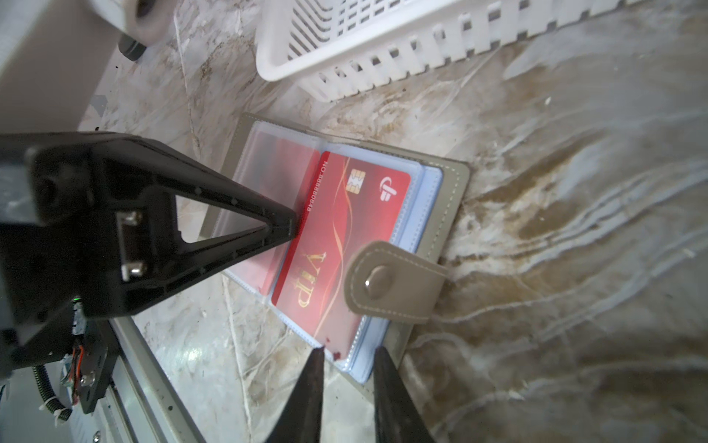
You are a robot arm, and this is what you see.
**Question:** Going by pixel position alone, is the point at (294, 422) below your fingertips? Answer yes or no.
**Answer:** Yes.

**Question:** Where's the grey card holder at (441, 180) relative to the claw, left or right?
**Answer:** right

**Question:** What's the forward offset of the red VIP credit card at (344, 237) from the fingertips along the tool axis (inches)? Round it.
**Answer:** 2

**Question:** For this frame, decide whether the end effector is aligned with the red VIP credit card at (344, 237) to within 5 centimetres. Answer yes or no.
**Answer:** Yes.

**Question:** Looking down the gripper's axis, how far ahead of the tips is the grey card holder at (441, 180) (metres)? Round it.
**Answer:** 0.04

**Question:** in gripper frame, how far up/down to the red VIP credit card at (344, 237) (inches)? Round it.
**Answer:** up by 1

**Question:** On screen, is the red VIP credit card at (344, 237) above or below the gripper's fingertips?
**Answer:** Above.

